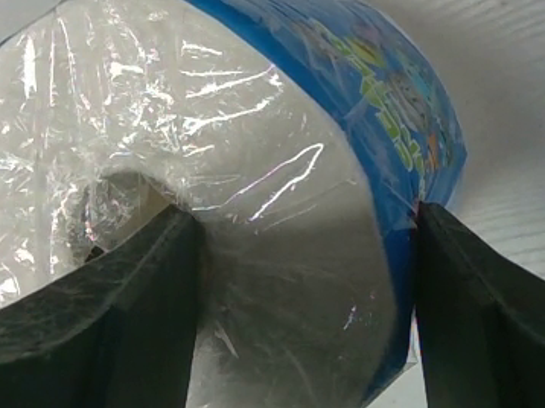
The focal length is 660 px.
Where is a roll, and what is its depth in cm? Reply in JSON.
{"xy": [238, 99], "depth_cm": 11.8}
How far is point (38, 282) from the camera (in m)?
0.140
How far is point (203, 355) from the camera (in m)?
0.130
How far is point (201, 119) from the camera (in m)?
0.121
